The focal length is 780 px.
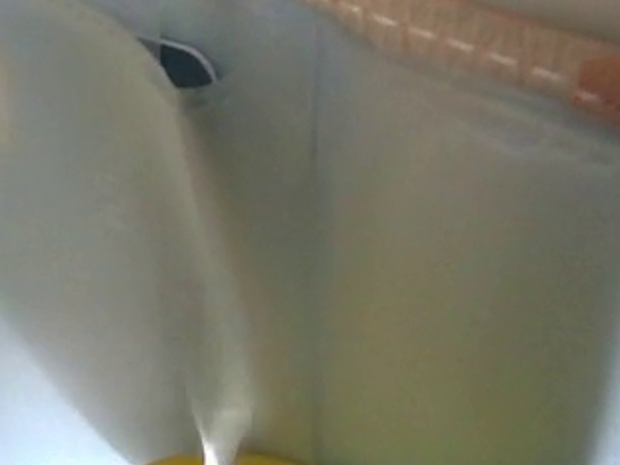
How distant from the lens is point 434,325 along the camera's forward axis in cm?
6.5

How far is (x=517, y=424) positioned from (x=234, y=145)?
0.032m

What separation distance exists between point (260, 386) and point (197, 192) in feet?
0.070

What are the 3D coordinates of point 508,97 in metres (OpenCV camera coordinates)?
(0.013, -0.009, 0.052)

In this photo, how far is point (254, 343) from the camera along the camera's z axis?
7.4cm

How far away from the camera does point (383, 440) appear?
0.074 m

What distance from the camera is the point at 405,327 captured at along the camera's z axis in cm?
6.7

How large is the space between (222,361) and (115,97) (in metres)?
0.028

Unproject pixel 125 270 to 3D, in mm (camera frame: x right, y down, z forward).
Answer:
(-19, 4, 77)

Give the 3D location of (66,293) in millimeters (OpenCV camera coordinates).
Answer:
(-27, 7, 83)

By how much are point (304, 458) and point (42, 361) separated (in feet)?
0.113

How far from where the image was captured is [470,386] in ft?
0.217

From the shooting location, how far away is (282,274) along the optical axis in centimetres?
6.9

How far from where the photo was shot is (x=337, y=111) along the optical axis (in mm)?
60

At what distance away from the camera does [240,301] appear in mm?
72

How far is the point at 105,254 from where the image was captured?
3.03 inches

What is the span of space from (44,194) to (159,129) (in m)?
0.018
